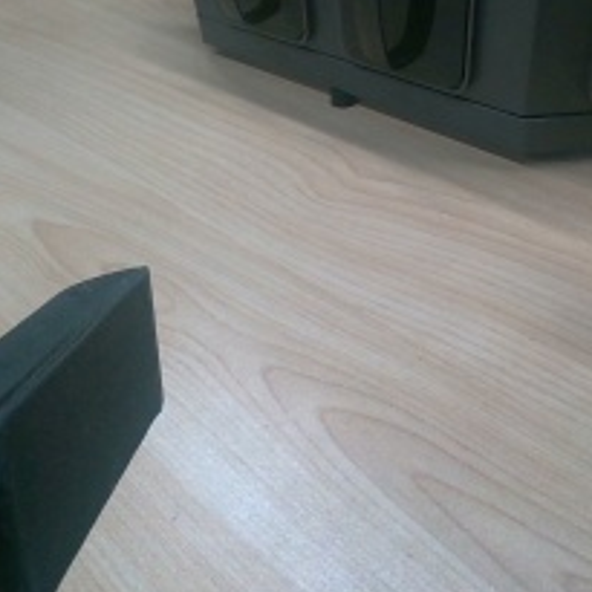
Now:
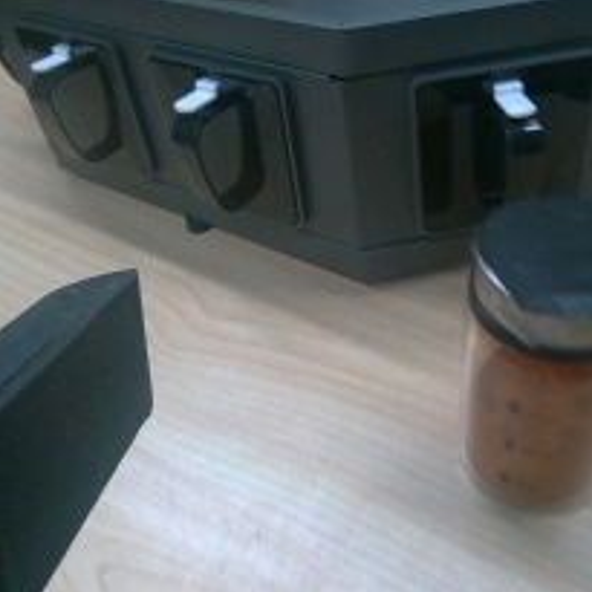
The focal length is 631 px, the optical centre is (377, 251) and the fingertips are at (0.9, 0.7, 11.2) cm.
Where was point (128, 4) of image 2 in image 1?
out of view
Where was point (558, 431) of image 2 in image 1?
out of view
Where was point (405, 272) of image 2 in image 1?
[562, 151]
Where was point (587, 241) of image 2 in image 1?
out of view
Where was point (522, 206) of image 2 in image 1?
out of view
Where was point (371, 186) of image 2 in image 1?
[548, 43]
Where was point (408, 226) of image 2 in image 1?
[579, 96]
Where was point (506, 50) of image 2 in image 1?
out of view
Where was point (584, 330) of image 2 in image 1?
out of view
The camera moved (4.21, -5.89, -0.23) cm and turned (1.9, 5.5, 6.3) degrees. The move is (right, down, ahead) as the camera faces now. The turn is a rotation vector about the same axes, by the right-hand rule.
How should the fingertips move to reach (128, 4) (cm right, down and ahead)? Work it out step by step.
Same point in image 1: out of view, so can't triangulate
Estimated depth: about 30.5 cm
Right of the camera: about -12.1 cm
Down from the camera: about -12.1 cm
Offset = (right, down, depth) - fingertips = (-12.1, -12.1, 30.5) - (0.9, 0.7, 11.2) = (-13.0, -12.8, 19.3) cm
Between the fingers? no
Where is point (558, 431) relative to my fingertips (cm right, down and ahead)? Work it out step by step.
Same point in image 1: out of view, so can't triangulate
Estimated depth: about 19.6 cm
Right of the camera = (x - centre x) * depth / focal length = (558 - 377) * 19.6 / 631 = 5.6 cm
Down from the camera = (y - centre y) * depth / focal length = (431 - 251) * 19.6 / 631 = 5.6 cm
Offset = (right, down, depth) - fingertips = (5.6, 5.6, 19.6) - (0.9, 0.7, 11.2) = (4.7, 4.9, 8.4) cm
Between the fingers? no
